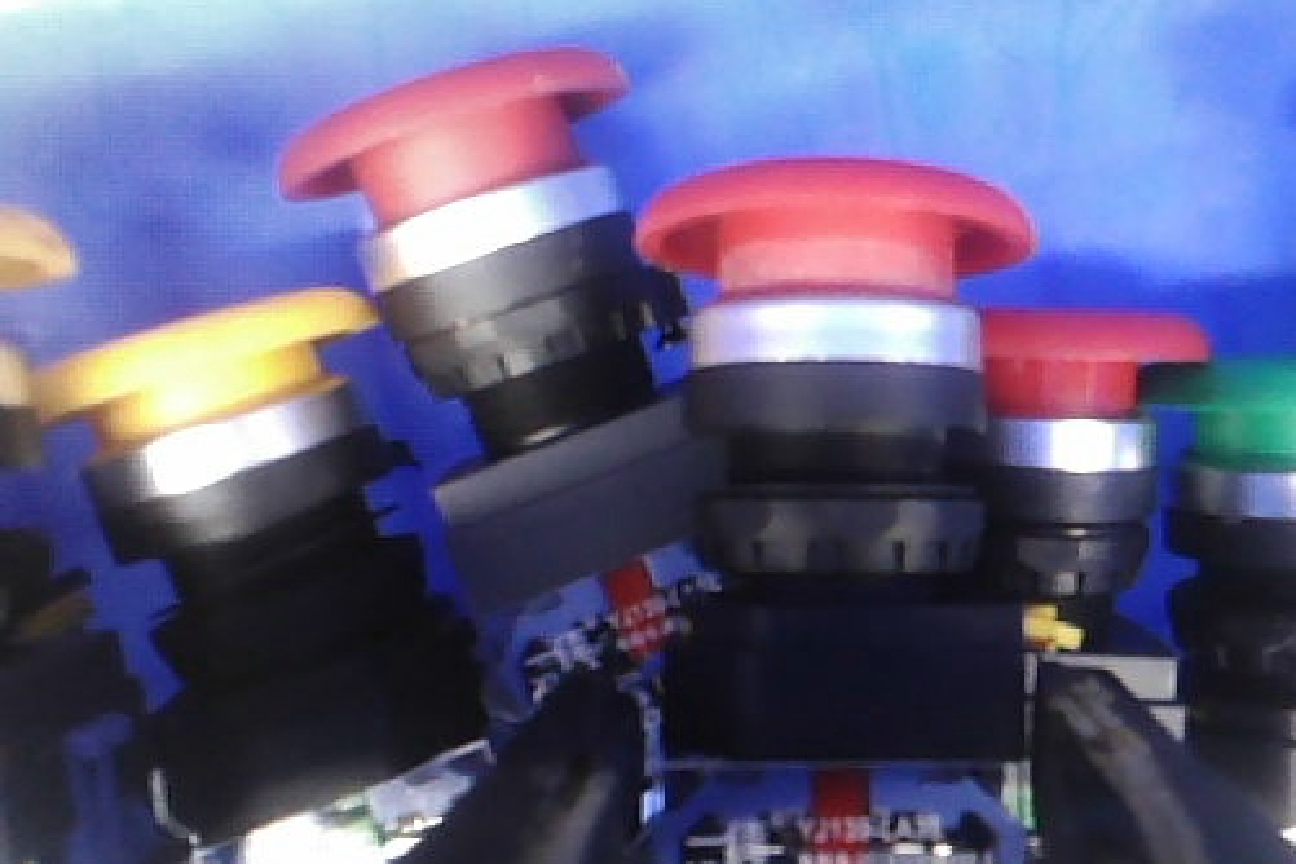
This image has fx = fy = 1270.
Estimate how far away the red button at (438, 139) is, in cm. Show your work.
Actual size ~ 3.6 cm
Endpoints: (283, 188), (624, 83)
Size in pixels = sqrt((624 - 283)**2 + (188 - 83)**2) = 357 px
Depth = focal length * actual size / size in pixels = 1270 * 3.6 / 357 = 12.8 cm
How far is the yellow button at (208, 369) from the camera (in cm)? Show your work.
Actual size ~ 1.1 cm
Endpoints: (193, 319), (223, 418)
Size in pixels = sqrt((223 - 193)**2 + (418 - 319)**2) = 103 px
Depth = focal length * actual size / size in pixels = 1270 * 1.1 / 103 = 13.6 cm
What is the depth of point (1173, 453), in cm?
16.0
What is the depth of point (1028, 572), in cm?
14.2
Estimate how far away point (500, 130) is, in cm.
12.9
